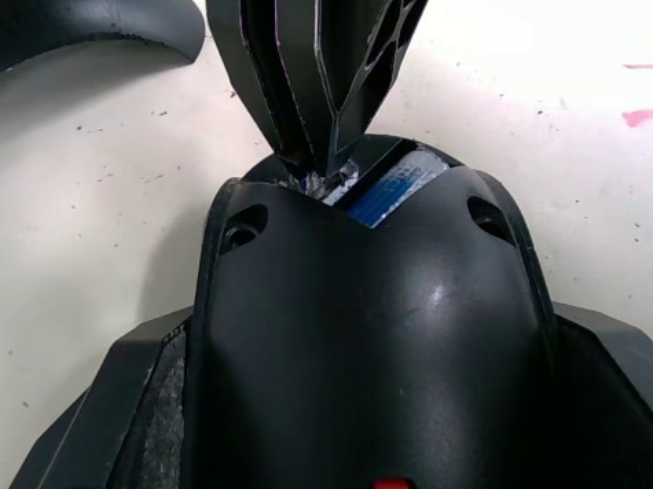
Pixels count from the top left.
In camera coordinates, the point at (x=338, y=14) has a depth of 7.2 cm.
In this image, the depth of the point at (x=274, y=194) is roughly 9.3 cm.
From where the picture was taken, the point at (x=418, y=326) is about 7.9 cm away.
Measured in 3D, the distance from the point at (x=418, y=326) to the point at (x=274, y=194) is 3.4 cm.
